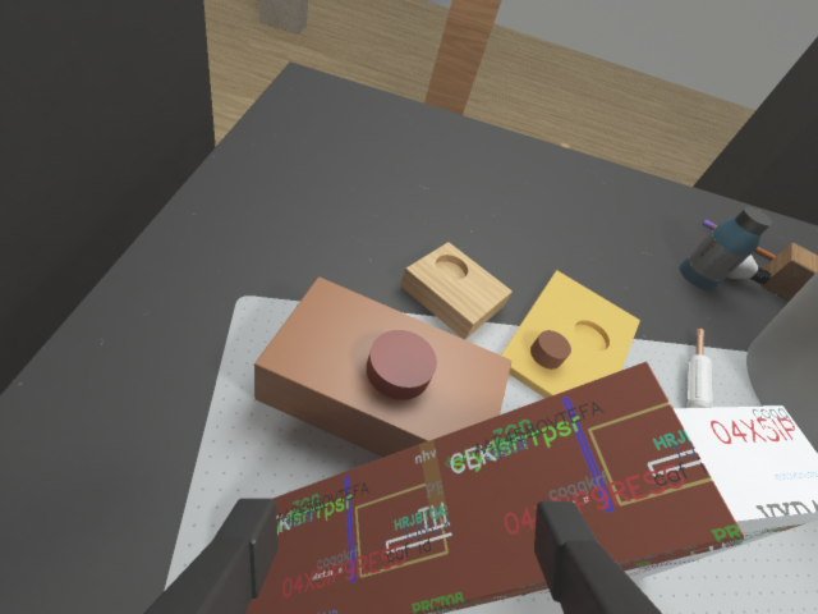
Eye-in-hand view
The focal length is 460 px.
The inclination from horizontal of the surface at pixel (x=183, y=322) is 0 deg.
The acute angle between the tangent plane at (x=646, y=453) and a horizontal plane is 43 deg.
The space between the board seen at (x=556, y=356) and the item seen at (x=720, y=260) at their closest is 133 millimeters.
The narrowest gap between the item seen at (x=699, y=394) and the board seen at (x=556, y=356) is 53 millimeters.
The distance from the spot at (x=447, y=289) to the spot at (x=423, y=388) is 127 millimeters.
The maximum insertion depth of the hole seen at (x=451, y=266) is 8 millimeters.
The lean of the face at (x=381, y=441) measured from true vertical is 0 deg.
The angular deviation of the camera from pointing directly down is 43 deg.
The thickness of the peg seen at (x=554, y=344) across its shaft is 29 millimeters.
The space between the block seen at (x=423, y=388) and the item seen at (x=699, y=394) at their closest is 179 millimeters.
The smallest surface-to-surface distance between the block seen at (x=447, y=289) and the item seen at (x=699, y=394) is 175 millimeters.
